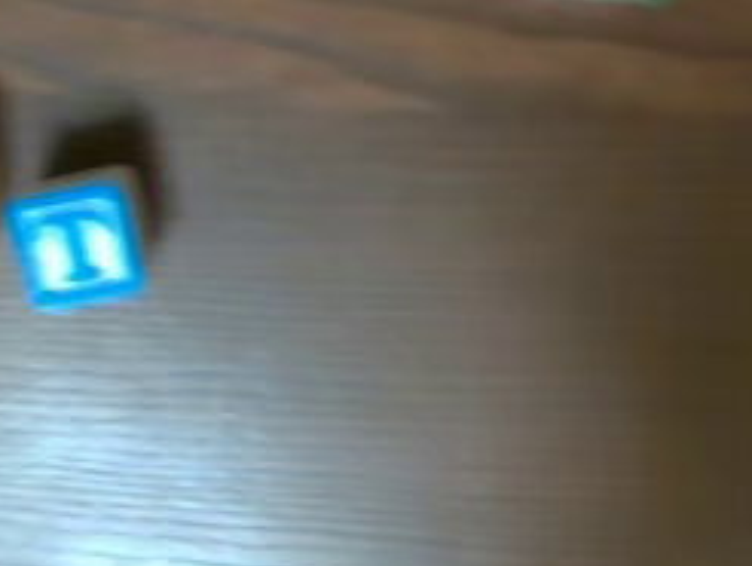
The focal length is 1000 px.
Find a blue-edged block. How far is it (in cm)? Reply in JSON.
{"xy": [71, 221], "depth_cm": 25.9}
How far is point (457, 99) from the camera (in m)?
0.276
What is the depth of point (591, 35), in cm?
27.0
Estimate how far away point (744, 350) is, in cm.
30.3
